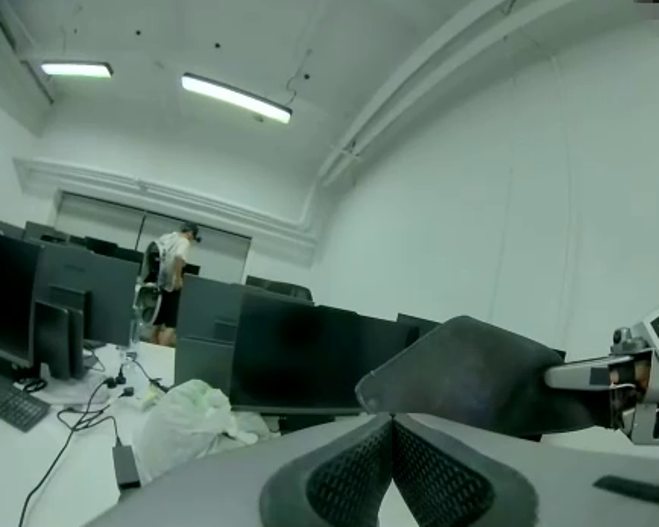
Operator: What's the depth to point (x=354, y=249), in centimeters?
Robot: Along the camera's viewing axis, point (x=354, y=249) is 242.5 centimeters out.
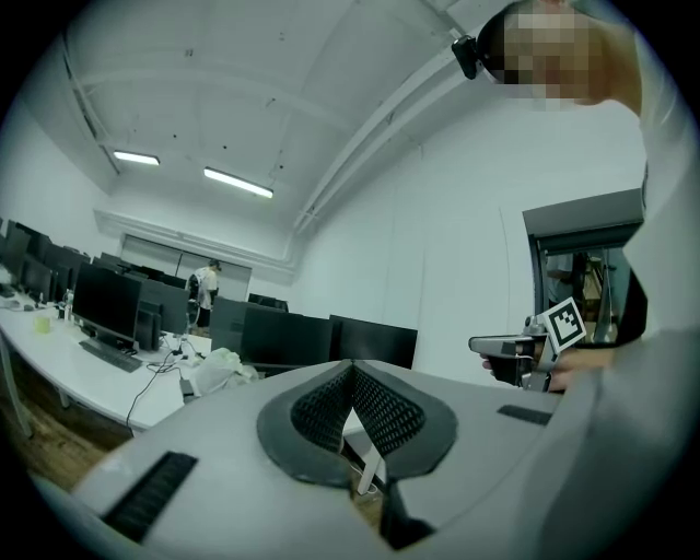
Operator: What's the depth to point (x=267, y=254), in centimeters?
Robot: Along the camera's viewing axis, point (x=267, y=254) is 341.1 centimeters out.
